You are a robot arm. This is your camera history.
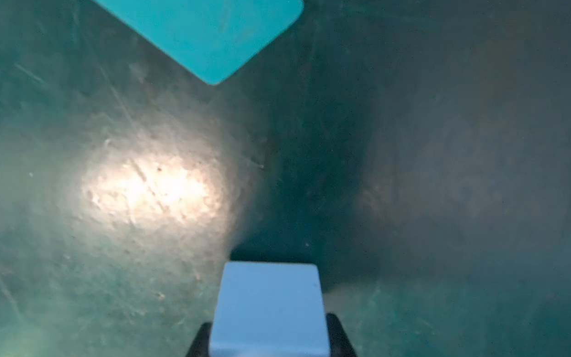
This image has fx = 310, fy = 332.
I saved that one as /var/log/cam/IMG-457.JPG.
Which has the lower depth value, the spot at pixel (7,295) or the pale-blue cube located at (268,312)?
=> the pale-blue cube located at (268,312)
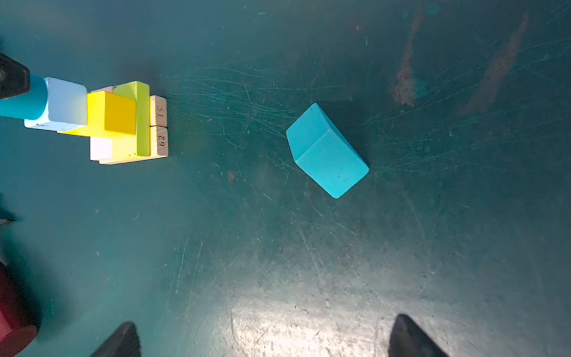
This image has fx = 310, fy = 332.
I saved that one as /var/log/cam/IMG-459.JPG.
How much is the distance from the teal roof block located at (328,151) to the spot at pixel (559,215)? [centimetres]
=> 11.9 cm
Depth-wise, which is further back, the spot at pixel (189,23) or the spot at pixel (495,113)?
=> the spot at pixel (189,23)
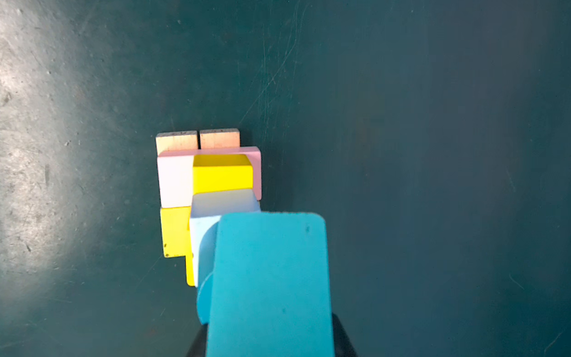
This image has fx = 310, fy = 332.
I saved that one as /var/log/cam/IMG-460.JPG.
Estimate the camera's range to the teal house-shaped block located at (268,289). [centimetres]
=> 7.1 cm
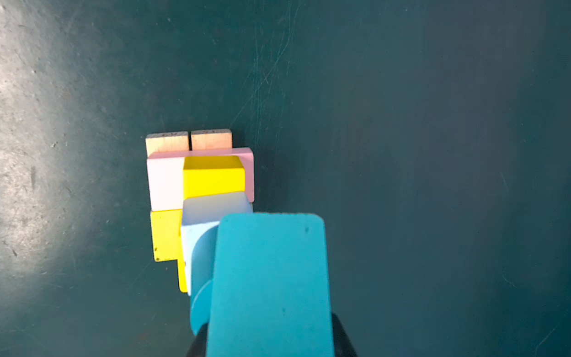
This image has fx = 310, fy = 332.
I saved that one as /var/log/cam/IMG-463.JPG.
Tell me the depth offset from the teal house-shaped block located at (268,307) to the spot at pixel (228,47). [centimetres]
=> 11.4 cm
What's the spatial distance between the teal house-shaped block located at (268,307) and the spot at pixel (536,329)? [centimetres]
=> 38.3 cm
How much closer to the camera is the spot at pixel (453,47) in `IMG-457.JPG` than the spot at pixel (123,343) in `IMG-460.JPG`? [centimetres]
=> 14.9 cm
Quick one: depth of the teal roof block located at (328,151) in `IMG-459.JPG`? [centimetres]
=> 19.1 cm
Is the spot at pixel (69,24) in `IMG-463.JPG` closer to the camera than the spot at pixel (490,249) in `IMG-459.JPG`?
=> yes
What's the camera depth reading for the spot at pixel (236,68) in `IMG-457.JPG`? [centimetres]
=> 7.6 cm
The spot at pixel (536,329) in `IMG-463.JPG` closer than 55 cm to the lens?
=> yes
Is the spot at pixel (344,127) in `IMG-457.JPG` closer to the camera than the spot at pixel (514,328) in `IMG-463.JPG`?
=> yes
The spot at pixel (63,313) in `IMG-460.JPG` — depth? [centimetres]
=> 20.7 cm
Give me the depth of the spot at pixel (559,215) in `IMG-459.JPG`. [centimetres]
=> 17.2 cm
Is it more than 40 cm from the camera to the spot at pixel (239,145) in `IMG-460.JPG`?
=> no
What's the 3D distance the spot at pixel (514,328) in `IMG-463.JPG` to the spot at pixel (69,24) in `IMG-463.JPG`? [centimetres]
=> 43.9 cm
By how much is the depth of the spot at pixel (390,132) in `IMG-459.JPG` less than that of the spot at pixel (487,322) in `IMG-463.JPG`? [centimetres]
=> 11.7 cm
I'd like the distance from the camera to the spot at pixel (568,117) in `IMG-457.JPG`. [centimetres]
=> 8.4 cm
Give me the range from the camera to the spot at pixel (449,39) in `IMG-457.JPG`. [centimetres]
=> 7.5 cm
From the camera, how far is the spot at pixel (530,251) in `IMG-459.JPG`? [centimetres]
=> 17.7 cm
